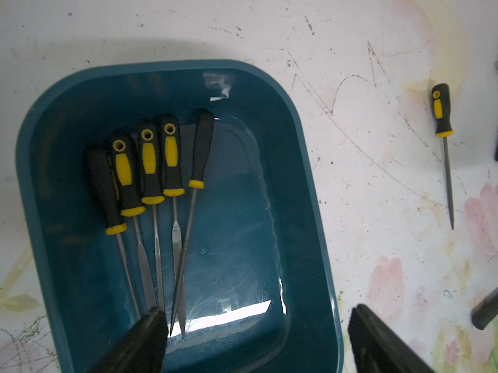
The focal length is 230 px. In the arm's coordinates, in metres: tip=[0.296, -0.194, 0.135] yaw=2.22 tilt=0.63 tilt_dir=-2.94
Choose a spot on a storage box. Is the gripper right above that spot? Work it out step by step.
Storage box: at (47, 221)
Where the gripper would land: (219, 261)
Error right in the picture ≈ -0.102 m
Error up in the picture ≈ 0.037 m
Picture right, in the arm's axes = (cos(yaw), sin(yaw)) = (cos(2.22), sin(2.22)) = (-0.605, 0.797)
Picture up, in the arm's axes = (-sin(yaw), cos(yaw)) = (-0.797, -0.605)
Move = error right × picture right + error up × picture up = -0.102 × (-0.605, 0.797) + 0.037 × (-0.797, -0.605) = (0.032, -0.104) m
Goal = tip + move = (0.296, -0.194) + (0.032, -0.104) = (0.328, -0.298) m
Distance to move = √(0.032² + (-0.104)²) = 0.109 m
Lined up (within 0.02 m)? 0.109 ≥ 0.02, so no
